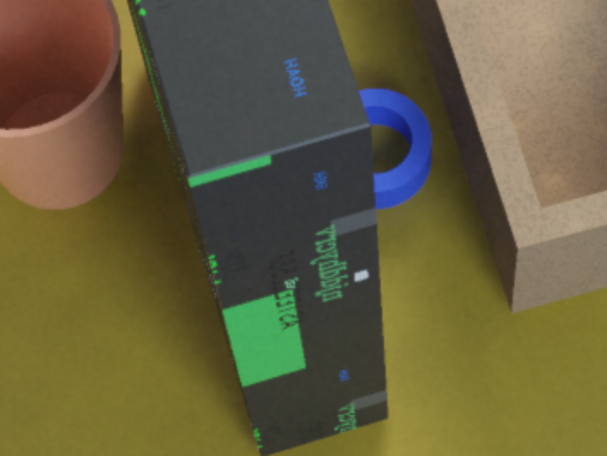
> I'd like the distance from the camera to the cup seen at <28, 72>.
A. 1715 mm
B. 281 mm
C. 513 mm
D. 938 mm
D.
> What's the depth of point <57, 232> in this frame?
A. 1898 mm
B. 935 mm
B.
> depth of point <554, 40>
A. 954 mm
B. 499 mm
A.
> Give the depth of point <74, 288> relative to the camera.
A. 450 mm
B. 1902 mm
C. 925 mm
C.
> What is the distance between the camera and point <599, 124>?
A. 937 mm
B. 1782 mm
A.
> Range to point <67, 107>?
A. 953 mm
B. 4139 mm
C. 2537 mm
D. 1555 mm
A.
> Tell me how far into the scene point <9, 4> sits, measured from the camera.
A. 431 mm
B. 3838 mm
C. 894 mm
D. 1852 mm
C.
